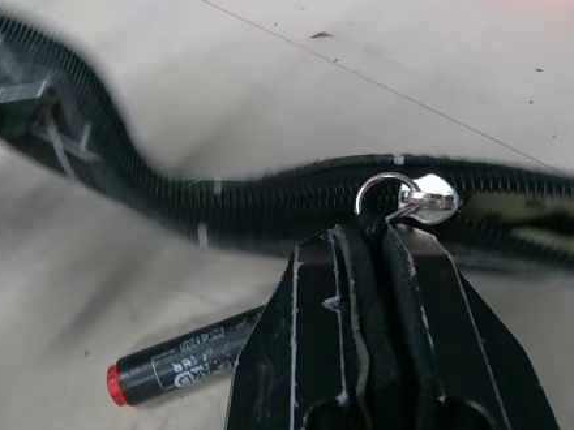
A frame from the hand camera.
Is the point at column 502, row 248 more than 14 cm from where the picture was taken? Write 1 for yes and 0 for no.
0
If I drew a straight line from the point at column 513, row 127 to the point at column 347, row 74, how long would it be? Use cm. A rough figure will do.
Approximately 9 cm.
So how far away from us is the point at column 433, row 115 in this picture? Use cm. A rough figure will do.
About 25 cm.
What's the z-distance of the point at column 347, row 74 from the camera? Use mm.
That's 284 mm.
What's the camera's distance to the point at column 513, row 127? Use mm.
The camera is 241 mm from the point at column 513, row 127.
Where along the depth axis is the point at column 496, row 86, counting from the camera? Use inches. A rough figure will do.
About 10 in.
